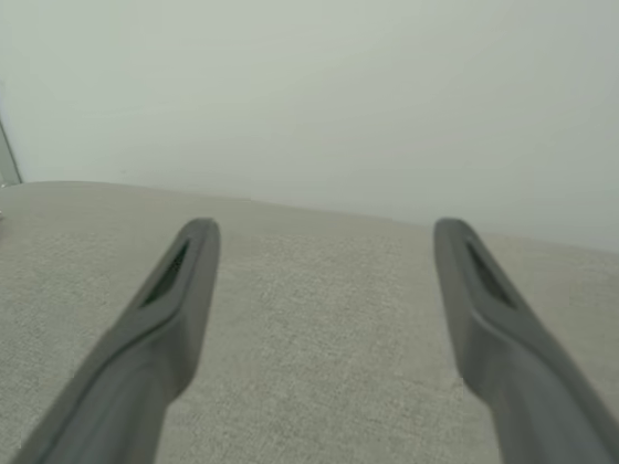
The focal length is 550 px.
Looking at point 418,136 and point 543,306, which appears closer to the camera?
point 543,306

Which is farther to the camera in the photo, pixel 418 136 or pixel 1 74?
pixel 1 74

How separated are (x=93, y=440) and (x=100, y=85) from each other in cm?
83.7

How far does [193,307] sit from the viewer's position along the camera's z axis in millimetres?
91

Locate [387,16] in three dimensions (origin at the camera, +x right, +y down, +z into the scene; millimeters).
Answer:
(85, -236, 573)

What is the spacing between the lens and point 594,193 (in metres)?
0.556

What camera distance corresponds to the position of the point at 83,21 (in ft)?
2.530

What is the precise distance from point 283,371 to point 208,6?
0.525 metres

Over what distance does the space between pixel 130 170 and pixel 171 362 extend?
0.832m

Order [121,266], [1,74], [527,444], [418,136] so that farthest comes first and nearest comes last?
[1,74] > [418,136] > [121,266] > [527,444]

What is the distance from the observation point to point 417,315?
1.112ft

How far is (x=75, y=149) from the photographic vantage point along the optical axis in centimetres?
90.4

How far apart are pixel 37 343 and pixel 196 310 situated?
30.8cm

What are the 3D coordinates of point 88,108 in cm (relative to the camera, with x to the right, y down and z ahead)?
(-34.8, -19.6, 84.5)

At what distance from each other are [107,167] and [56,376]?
2.054ft

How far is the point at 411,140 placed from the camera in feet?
2.038

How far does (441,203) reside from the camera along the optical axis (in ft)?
2.090

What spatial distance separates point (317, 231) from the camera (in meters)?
0.466

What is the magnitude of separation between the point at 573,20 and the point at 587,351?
1.139ft

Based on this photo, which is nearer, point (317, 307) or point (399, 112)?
point (317, 307)

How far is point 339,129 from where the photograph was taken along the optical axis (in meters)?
0.658

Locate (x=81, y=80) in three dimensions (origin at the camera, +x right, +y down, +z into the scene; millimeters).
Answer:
(-354, -237, 827)

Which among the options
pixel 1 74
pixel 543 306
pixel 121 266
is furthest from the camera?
pixel 1 74
